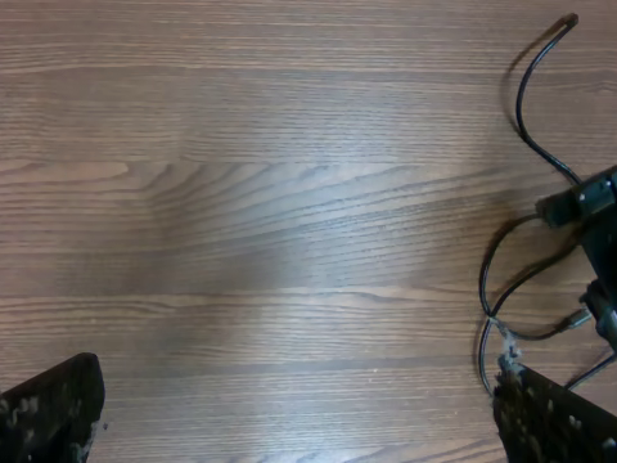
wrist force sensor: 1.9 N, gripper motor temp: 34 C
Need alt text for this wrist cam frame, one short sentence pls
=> A mostly bare wood-grain surface with a dark device and its cables at the right edge.
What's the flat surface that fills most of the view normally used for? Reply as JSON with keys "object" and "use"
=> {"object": "tabletop", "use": "holding items while people work or eat"}
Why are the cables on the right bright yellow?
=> They aren't yellow, the cables on the right are black.
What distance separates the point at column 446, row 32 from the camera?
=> 16.5 inches.
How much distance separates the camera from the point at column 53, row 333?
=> Its depth is about 15.0 inches.
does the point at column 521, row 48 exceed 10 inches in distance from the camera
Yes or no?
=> Yes.
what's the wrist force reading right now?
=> 1.9 N
